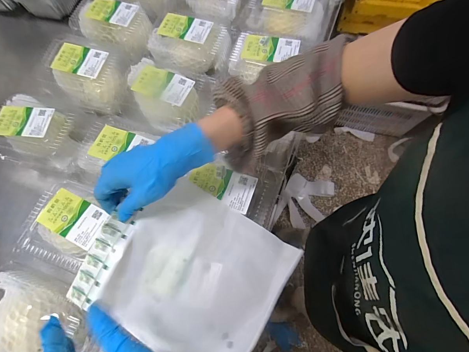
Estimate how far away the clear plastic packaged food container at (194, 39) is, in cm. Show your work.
Edges: (151, 34), (228, 54)
Physical span: about 16.6 cm
Span in pixels = sqrt((228 - 151)^2 + (54 - 34)^2) = 80 px
Focal length: about 260 px
Depth = focal length * physical span / span in pixels = 260 * 16.6 / 80 = 54.0 cm
